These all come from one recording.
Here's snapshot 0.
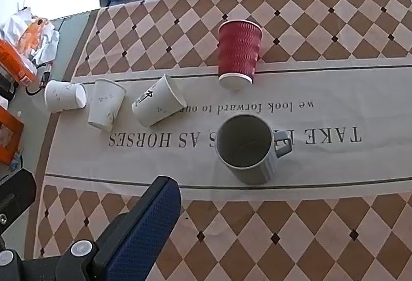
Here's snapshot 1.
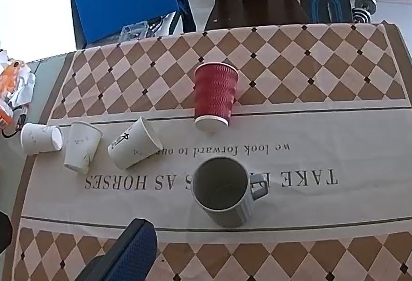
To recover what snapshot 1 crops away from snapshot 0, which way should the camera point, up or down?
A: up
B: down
B
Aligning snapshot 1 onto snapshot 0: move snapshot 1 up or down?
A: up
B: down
A
